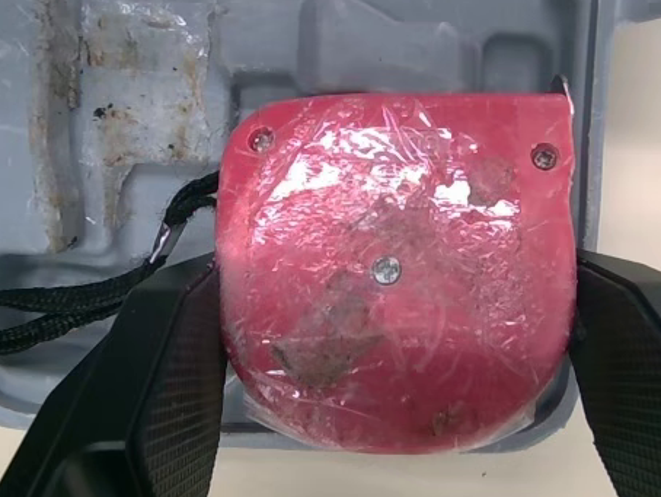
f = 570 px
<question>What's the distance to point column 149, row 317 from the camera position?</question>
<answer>7.4 cm</answer>
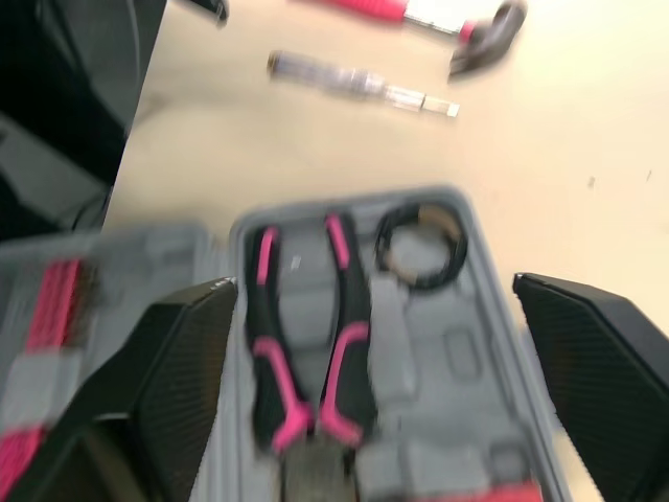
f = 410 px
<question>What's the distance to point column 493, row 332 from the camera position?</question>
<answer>17.8 cm</answer>
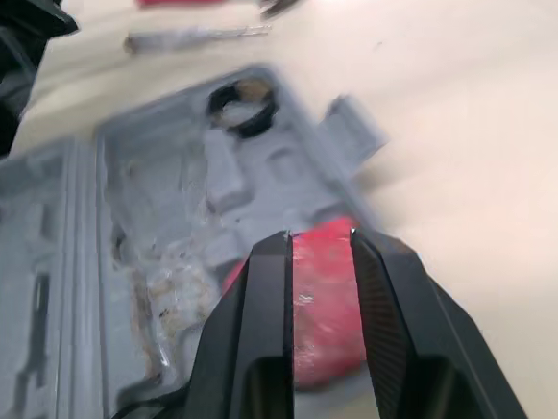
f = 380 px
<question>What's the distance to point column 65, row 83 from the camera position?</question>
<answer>33.1 cm</answer>
